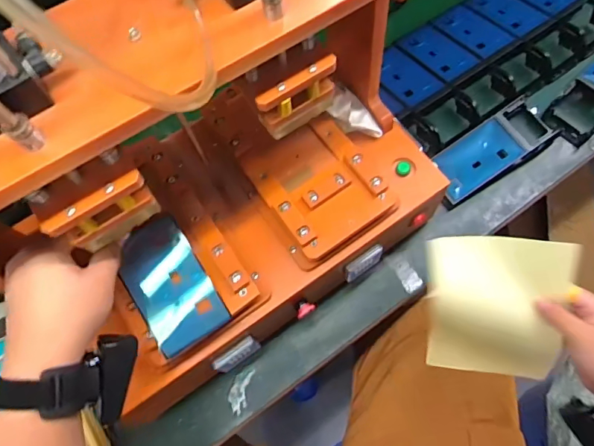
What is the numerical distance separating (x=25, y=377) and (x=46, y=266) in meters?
0.080

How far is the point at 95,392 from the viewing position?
0.367 metres

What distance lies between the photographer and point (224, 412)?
0.549m

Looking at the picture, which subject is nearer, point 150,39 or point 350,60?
point 150,39

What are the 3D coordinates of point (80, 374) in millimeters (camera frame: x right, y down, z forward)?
(-166, 117, 355)

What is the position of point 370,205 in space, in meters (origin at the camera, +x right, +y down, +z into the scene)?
(0.079, -0.019, 0.466)

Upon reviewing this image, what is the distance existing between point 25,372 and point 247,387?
28.3 cm

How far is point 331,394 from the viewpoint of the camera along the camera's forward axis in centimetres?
126.3

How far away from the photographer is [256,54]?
30.0cm

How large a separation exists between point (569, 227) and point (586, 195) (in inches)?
3.97

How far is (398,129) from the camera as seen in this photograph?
1.725 feet

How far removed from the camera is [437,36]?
0.720 m

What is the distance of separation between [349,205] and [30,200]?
0.278 metres

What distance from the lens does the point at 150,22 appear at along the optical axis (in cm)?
31.4

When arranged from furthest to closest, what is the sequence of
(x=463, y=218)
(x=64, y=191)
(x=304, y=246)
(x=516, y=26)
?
(x=516, y=26) > (x=463, y=218) > (x=304, y=246) > (x=64, y=191)

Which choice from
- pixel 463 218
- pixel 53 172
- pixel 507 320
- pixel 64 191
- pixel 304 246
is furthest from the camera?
pixel 463 218

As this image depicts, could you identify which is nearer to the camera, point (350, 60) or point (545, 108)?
point (350, 60)

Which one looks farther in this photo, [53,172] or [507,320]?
[507,320]

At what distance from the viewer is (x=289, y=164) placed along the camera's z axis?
497 mm

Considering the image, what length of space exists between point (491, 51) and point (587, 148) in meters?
0.216

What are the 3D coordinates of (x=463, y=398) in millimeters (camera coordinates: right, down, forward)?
(224, 235, 569)

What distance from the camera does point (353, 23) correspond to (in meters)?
0.503
